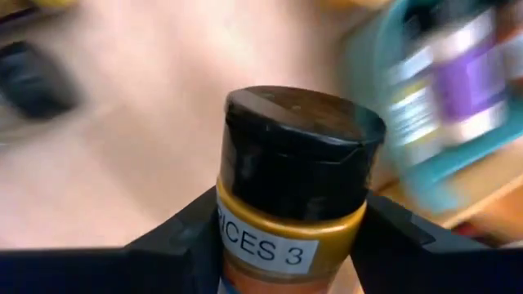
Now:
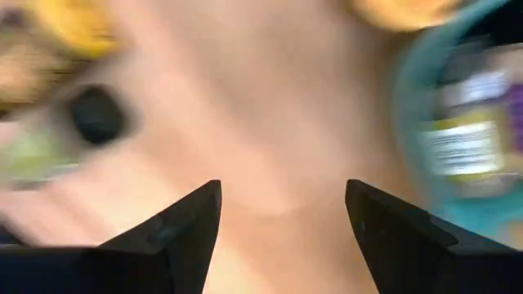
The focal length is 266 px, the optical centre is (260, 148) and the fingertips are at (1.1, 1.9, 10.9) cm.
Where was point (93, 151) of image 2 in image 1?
[33, 126]
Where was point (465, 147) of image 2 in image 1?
[408, 117]
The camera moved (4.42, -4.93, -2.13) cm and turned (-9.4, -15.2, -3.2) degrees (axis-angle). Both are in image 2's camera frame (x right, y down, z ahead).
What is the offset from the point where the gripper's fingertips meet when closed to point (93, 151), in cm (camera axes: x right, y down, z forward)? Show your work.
Same point in image 1: (33, 126)
Lens distortion: small
Corrected for the turn = (33, 126) rotated by (9.4, 15.2, 3.2) degrees = (133, 79)
Shift in y = 79 - 151 = -72 px
Pixels from centre = 79 - 148 = -69 px
Depth = (focal length · move down - pixels from centre · move ahead) / shift = (266 · (-4.93) - (-69) · (-2.13)) / (-72) = (-1311.38 - 146.97) / (-72) = -1458.35 / (-72) = 20.3 cm
Right of the camera ≈ -12.9 cm
Down from the camera ≈ 0.3 cm
From the fingertips = (right, down, depth) - fingertips = (-12.9, 0.3, 20.3) - (1.1, 1.9, 10.9) = (-14.0, -1.6, 9.4) cm
Between the fingers? no
